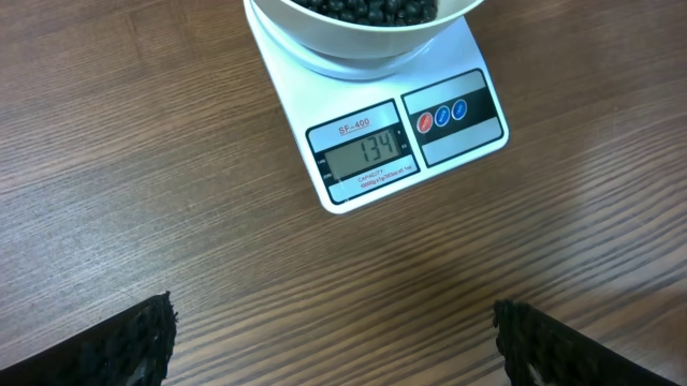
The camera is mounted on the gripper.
Horizontally, the white scale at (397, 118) is offset from the gripper to the right.
The distance separating the white bowl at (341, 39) from the fingertips is 0.136 metres.
Measured along the approach axis, the fingertips are short of the white scale by 0.173 metres.
Measured in the wrist cam image, the white scale's vertical distance from the end effector's aim line is 0.012 metres up.
